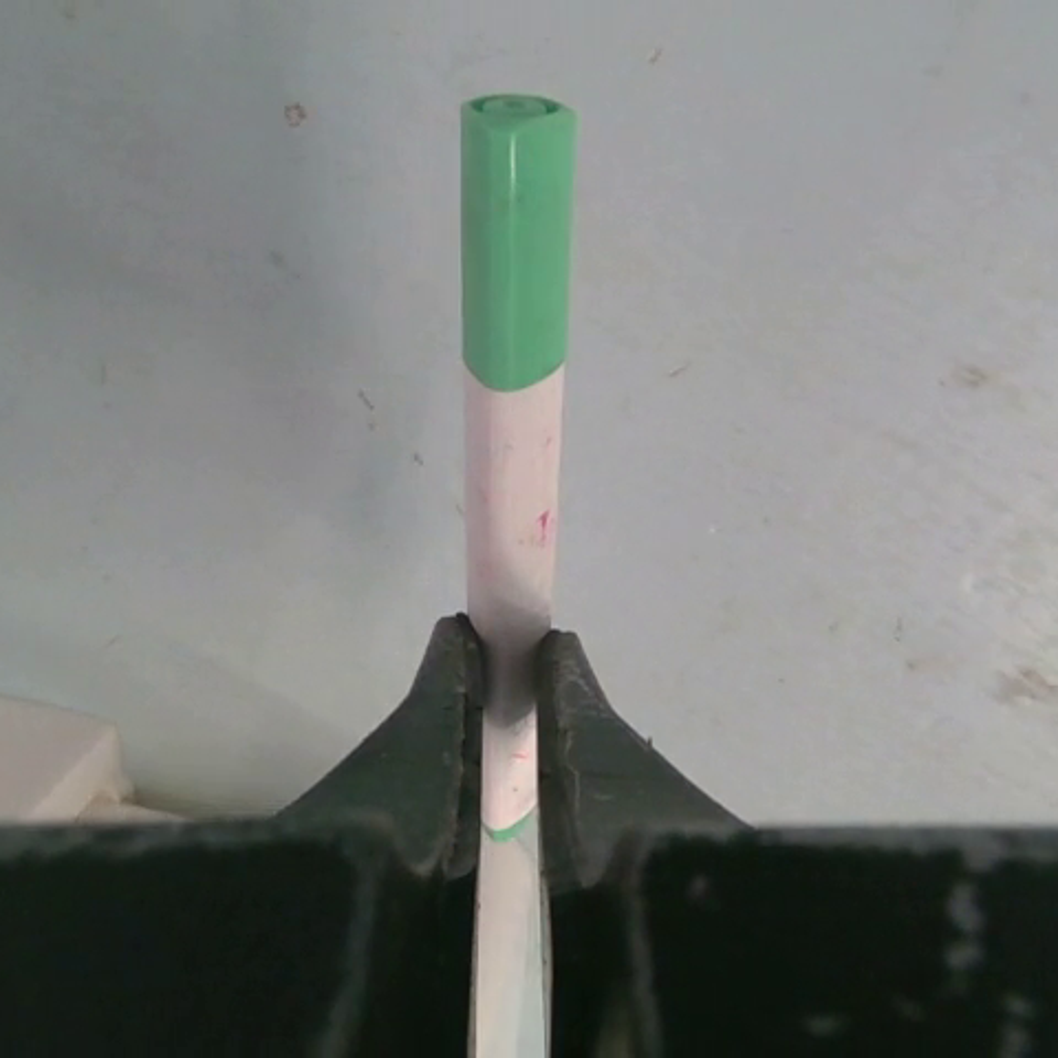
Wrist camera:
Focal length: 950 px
1. Find the true width of the teal cap. Say it as you would aloud.
One centimetre
2. What's your best estimate of how long the teal cap is? Say it as you would aloud.
Three centimetres
